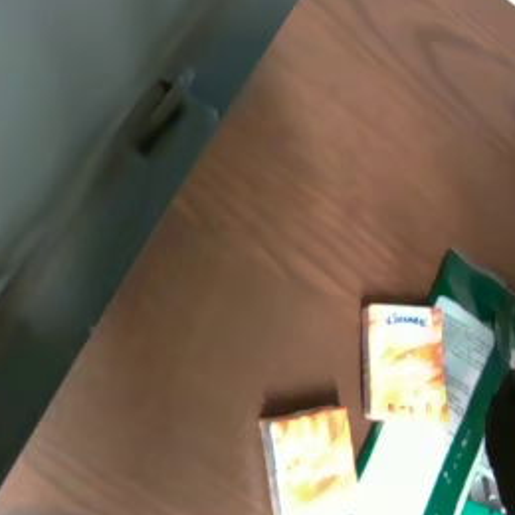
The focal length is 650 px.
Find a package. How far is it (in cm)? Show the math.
Position in the image: (306, 436)
Endpoints: (270, 479), (352, 467)
Apparent size = √((352 − 270)² + (479 − 467)²) = 83 px
Real size ≈ 5.3 cm
Depth = focal length × real size / apparent size = 650 × 5.3 / 83 = 41.5 cm
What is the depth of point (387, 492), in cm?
41.6
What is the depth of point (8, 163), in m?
0.378
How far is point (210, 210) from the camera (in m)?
0.438
